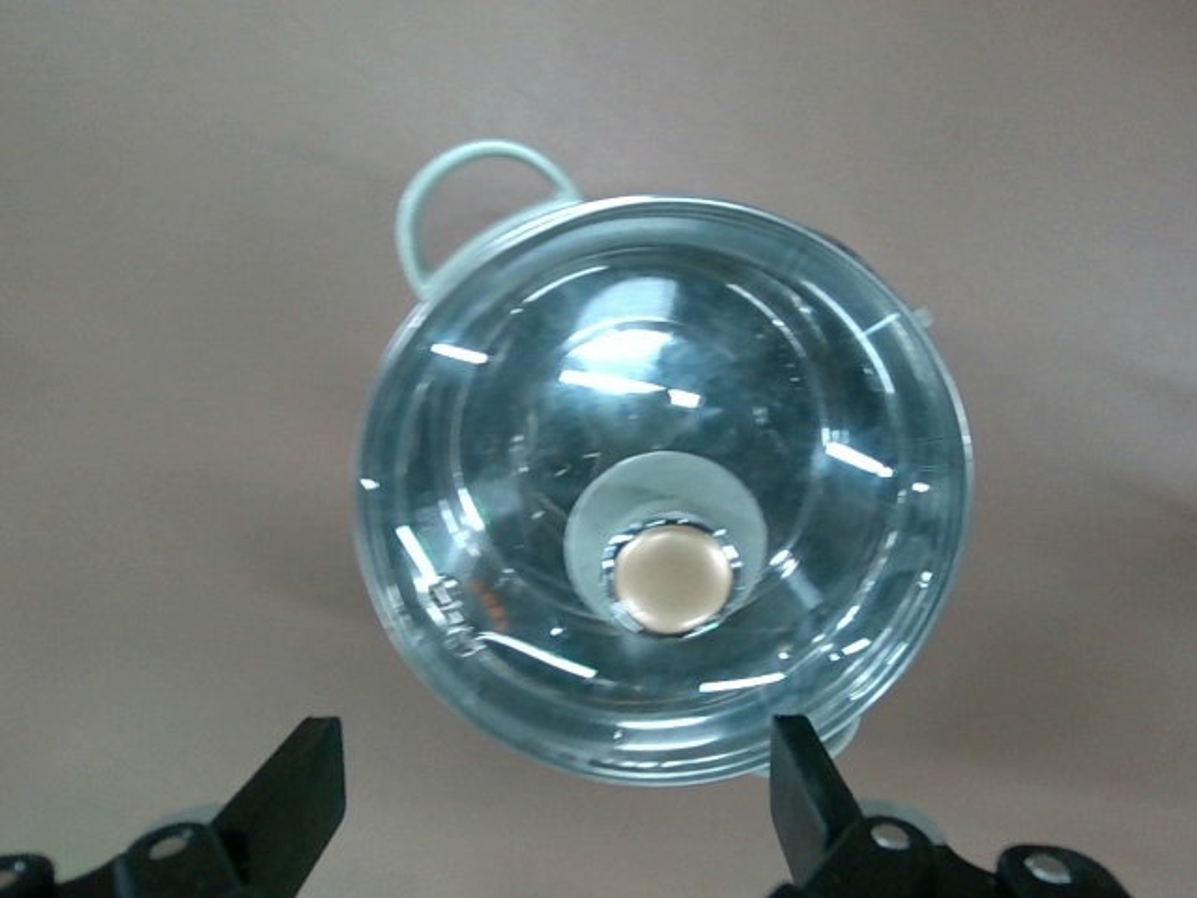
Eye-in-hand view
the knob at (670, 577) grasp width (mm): 37
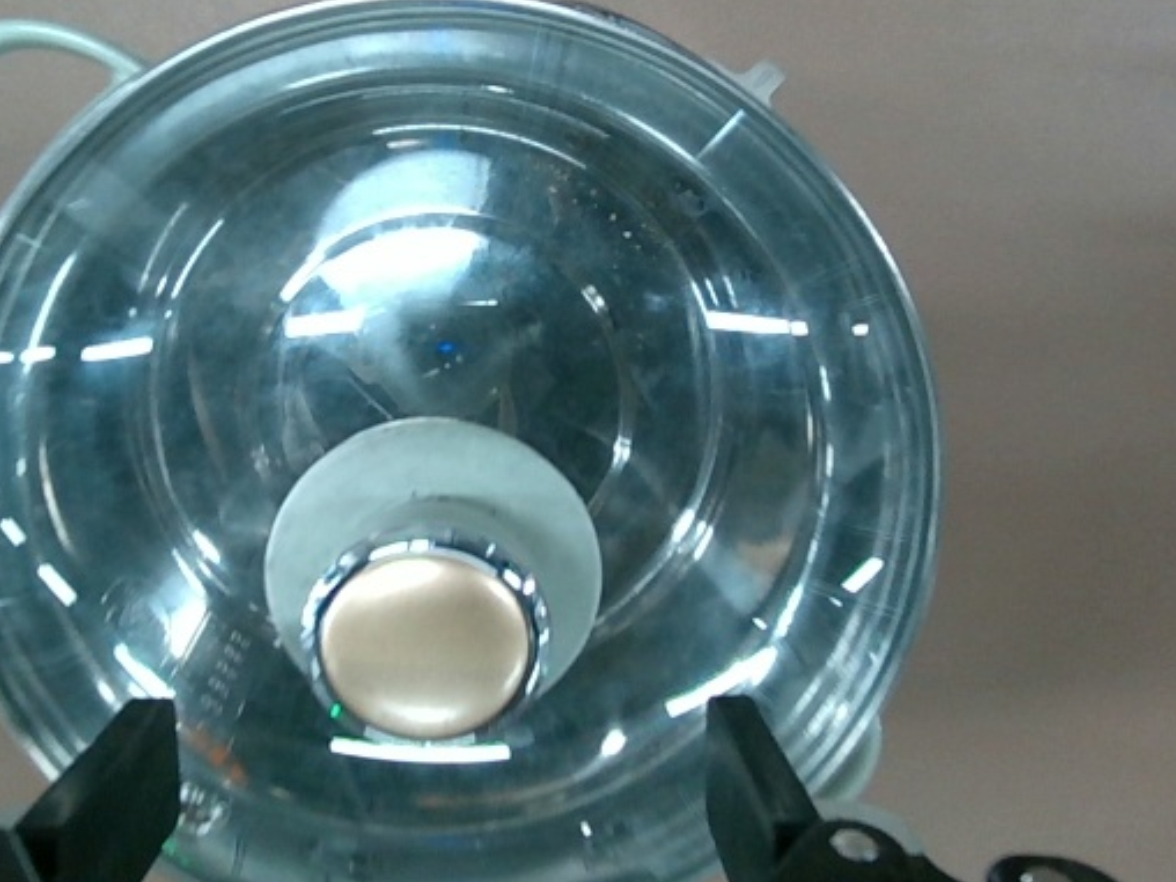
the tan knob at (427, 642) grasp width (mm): 38
